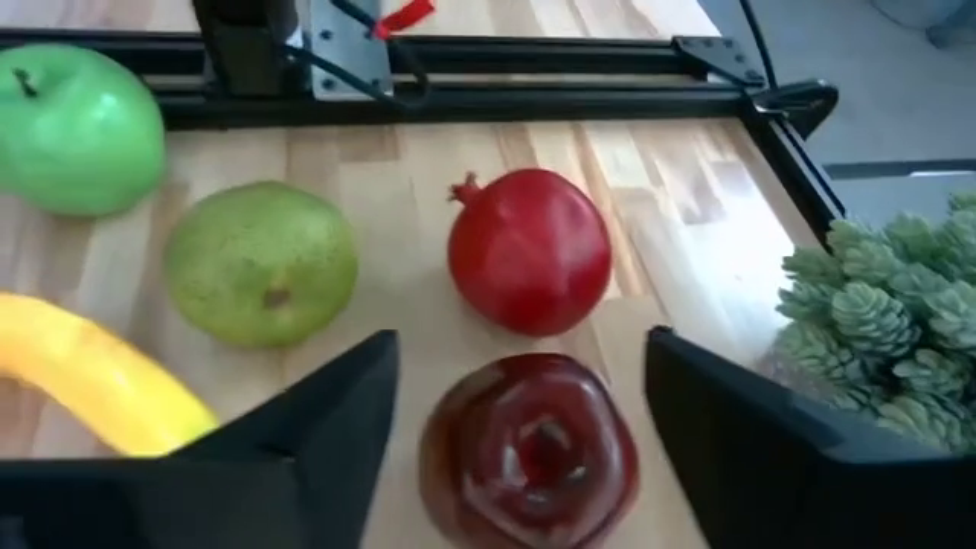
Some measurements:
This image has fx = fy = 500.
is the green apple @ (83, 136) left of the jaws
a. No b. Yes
b

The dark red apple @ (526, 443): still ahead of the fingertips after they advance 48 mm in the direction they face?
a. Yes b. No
b

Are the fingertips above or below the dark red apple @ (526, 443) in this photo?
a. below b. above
b

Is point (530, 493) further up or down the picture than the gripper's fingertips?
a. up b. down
b

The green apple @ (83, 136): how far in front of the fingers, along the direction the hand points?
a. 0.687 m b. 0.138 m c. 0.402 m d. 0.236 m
b

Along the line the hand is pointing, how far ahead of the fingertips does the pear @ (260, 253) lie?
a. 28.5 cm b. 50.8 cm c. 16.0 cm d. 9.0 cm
d

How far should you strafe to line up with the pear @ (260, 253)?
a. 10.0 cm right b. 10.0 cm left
b

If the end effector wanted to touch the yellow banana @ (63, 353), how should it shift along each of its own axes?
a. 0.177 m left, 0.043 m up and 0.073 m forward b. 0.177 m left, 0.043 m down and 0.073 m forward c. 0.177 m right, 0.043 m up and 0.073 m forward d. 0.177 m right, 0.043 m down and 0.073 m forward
b

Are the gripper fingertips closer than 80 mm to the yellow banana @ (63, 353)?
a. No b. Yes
a

